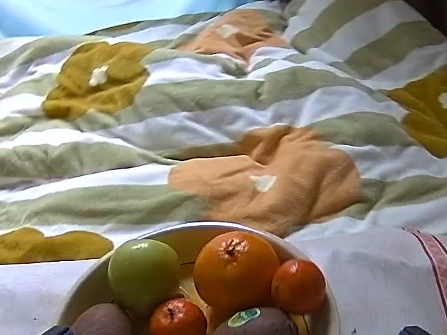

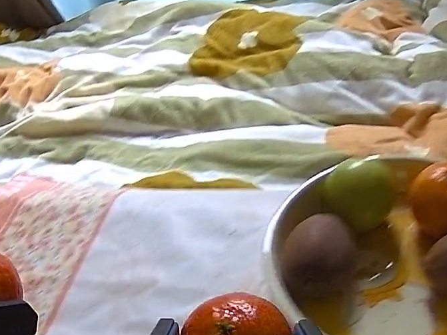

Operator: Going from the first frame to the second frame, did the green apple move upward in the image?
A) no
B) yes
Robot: B
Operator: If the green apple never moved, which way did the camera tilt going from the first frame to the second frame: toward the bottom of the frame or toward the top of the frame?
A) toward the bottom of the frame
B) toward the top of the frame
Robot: A
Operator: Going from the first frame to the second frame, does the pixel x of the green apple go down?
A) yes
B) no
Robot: B
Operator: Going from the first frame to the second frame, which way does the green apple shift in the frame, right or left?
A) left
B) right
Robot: B
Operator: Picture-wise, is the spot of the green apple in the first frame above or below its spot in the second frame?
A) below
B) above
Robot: A
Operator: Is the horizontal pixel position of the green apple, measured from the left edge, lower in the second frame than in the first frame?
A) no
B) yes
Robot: A
